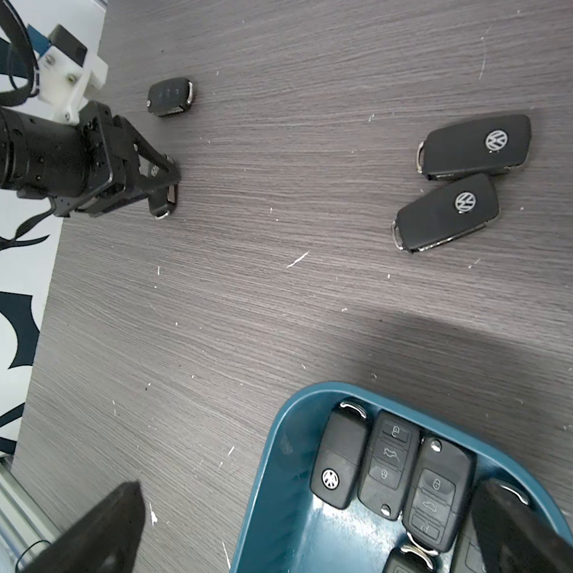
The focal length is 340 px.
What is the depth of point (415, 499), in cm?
21.5
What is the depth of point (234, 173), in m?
0.36
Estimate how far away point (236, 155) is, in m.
0.36
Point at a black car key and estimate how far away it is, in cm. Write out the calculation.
Position in the image: (482, 145)
Endpoints: (470, 120), (476, 173)
Apparent span = √((476 - 470)² + (173 - 120)²) = 53 px
Real span ≈ 3.4 cm
Depth = focal length · real span / apparent span = 340 · 3.4 / 53 = 21.8 cm
